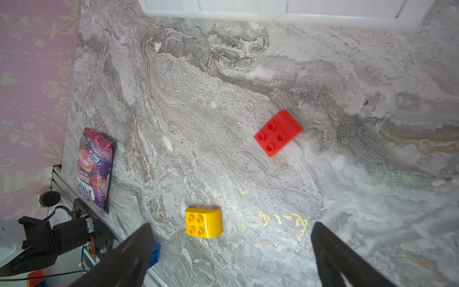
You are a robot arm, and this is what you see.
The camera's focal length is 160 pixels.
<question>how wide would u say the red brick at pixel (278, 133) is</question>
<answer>3 centimeters</answer>
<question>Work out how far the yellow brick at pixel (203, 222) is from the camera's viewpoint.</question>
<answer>23 centimeters</answer>
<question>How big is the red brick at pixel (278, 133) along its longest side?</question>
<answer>5 centimeters</answer>
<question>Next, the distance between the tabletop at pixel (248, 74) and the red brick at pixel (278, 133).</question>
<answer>9 centimeters</answer>
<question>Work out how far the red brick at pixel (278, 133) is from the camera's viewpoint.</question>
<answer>18 centimeters</answer>
